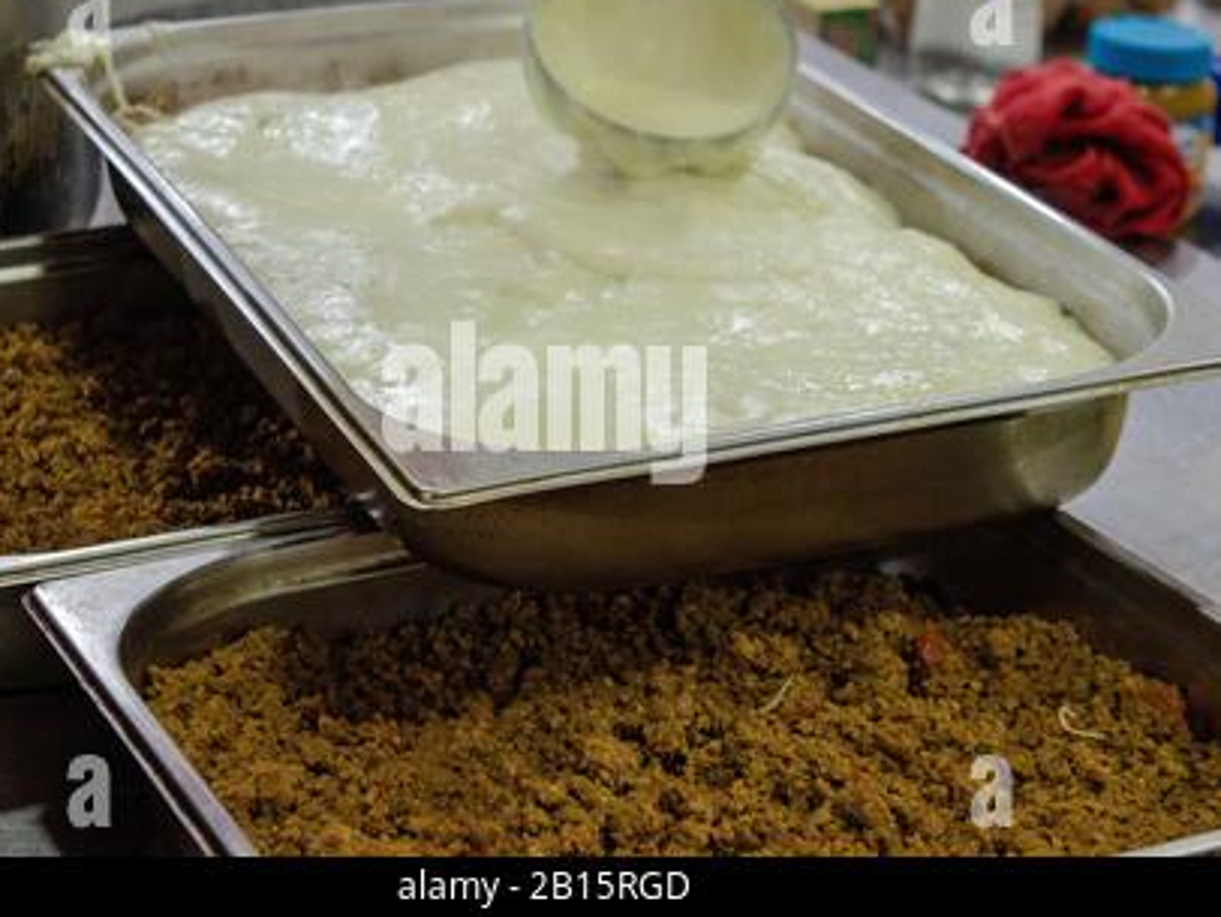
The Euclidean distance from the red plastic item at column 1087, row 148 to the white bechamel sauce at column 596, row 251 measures 0.4 m.
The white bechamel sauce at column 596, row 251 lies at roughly 1.4 m from the camera.
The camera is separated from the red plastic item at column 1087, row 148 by 1.7 m.
